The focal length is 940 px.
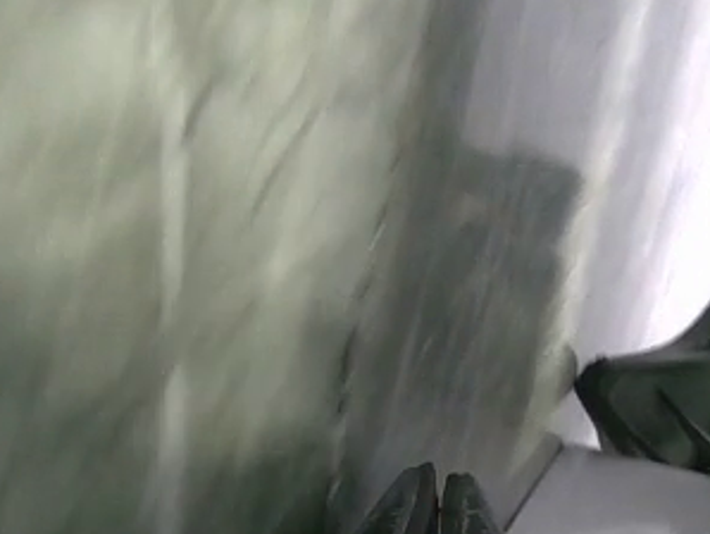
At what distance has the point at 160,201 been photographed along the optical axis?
78 millimetres

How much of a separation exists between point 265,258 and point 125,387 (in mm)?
24

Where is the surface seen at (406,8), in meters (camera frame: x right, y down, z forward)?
(0.007, -0.031, 0.118)

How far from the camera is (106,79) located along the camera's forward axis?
6.8 cm

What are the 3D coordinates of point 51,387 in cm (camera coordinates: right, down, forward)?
(-2.2, 0.9, 7.0)

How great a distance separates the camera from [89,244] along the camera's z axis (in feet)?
0.231

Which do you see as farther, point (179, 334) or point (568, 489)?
point (568, 489)

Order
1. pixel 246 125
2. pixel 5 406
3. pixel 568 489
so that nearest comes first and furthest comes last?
pixel 5 406 → pixel 246 125 → pixel 568 489

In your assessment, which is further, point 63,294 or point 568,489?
point 568,489

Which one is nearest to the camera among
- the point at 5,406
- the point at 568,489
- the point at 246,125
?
the point at 5,406

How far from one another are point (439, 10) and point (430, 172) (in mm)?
24

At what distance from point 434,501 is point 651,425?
22.6 cm

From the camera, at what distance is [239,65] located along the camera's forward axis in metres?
0.084

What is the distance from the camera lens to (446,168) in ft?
0.487

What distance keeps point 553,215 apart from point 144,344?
0.560ft

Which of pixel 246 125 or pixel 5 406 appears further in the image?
pixel 246 125

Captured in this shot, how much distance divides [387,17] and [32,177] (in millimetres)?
60

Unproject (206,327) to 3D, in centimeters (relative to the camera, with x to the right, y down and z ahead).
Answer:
(-1.4, 0.6, 8.9)

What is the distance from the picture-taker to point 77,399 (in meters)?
0.073

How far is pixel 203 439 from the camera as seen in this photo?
93 millimetres

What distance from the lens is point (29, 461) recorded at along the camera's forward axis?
0.069 meters

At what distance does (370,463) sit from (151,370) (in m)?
0.071

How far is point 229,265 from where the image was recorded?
0.091 m
